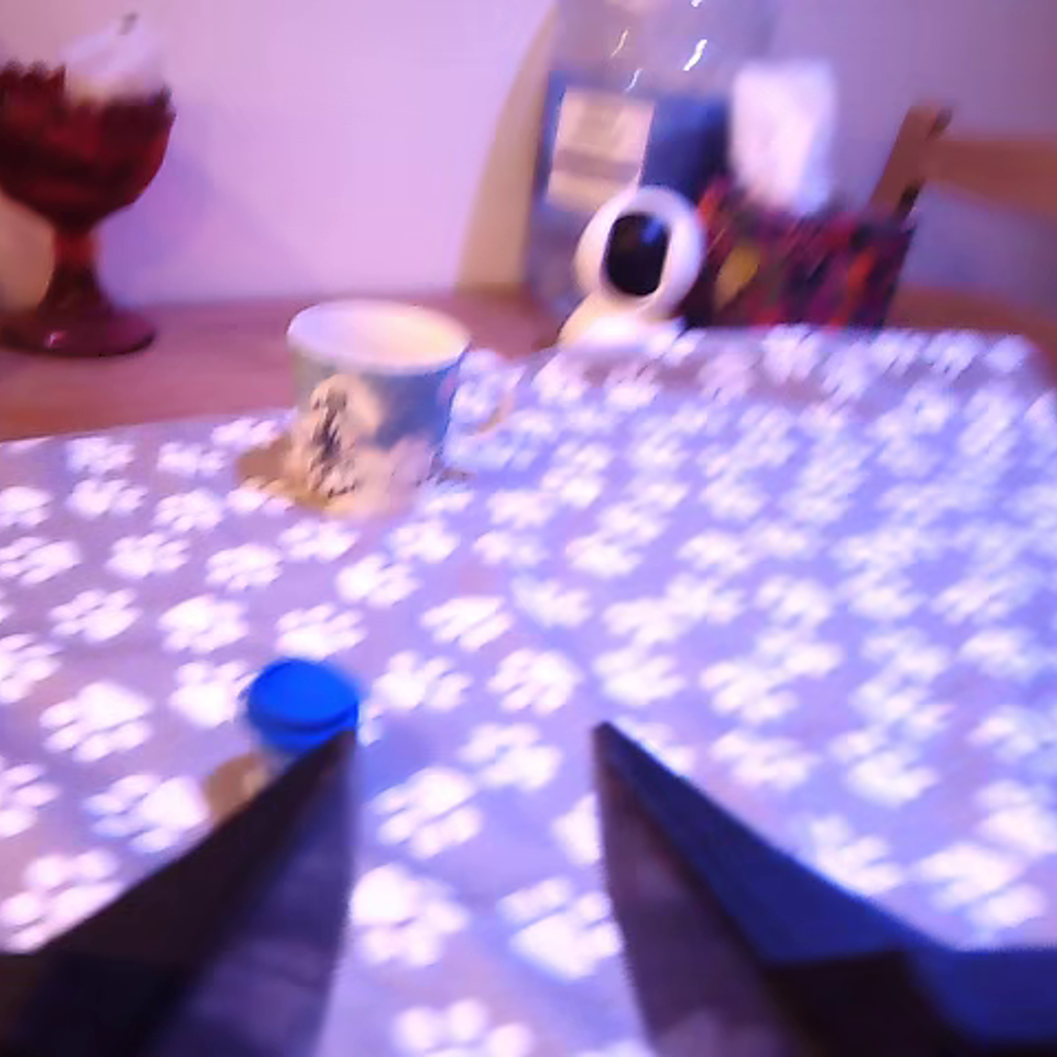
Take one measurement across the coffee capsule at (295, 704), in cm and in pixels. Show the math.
Actual size ≈ 3.3 cm
Endpoints: (251, 726), (350, 678)
Size in the image = √((350 − 251)² + (726 − 678)²) = 110 px
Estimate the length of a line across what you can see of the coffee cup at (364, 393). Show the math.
Actual size ≈ 11.2 cm
Endpoints: (335, 513), (386, 303)
Size in the image = √((386 − 335)² + (513 − 303)²) = 216 px
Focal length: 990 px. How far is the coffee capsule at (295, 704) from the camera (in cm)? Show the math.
Distance from the camera = focal length × actual size ÷ size in the image = 990 × 3.3 ÷ 110 = 29.7 cm
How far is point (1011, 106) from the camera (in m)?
0.937
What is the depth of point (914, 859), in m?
0.316
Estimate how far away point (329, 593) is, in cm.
41.1
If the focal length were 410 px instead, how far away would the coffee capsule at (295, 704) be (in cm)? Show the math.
Distance from the camera = focal length × actual size ÷ size in the image = 410 × 3.3 ÷ 110 = 12.3 cm
